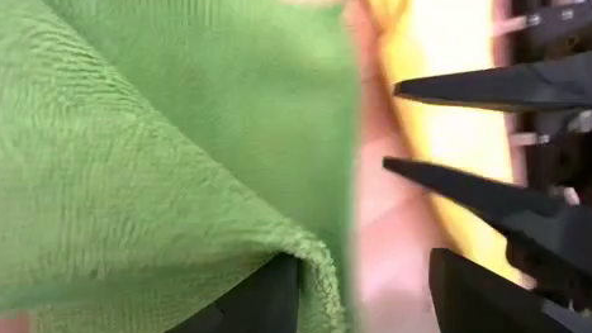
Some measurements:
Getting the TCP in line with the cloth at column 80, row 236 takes 7.5 centimetres left and 0.8 centimetres up.
